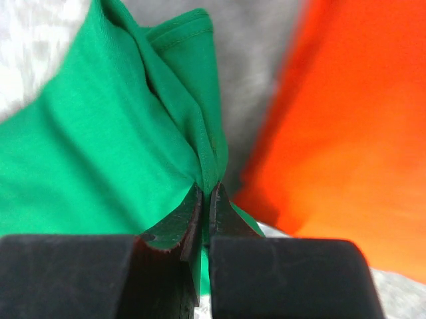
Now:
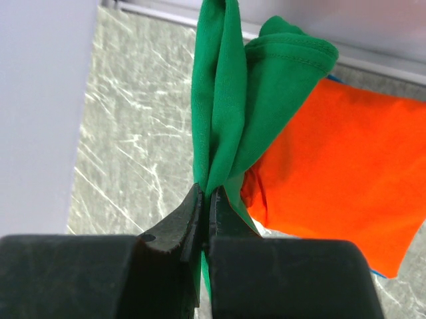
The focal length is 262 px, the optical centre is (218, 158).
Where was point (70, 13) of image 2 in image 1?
out of view
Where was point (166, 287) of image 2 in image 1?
on the gripper
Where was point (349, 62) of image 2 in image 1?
out of view
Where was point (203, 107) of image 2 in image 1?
moved
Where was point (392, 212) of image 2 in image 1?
out of view
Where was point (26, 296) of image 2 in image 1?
on the gripper
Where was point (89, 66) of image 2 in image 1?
out of view
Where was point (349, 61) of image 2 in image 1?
out of view
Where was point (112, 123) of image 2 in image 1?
out of view
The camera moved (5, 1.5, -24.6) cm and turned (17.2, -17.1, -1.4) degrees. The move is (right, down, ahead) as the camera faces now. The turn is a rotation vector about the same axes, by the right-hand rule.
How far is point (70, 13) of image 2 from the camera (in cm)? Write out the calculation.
In image 1: out of view, so can't triangulate
Depth ~ 43.7 cm
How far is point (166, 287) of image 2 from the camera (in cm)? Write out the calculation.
In image 1: it moves with the camera, so can't triangulate
Depth ~ 5.2 cm
